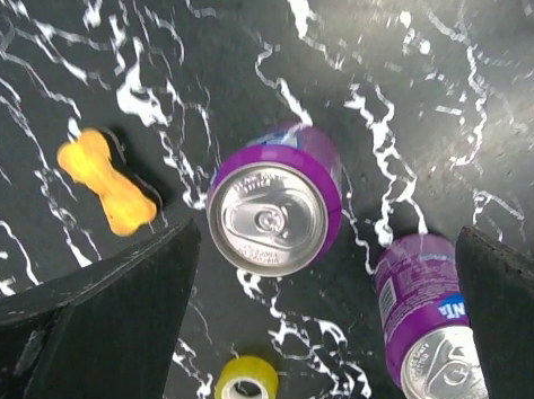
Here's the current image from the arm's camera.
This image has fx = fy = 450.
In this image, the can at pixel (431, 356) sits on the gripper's right.
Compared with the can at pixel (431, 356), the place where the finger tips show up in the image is higher.
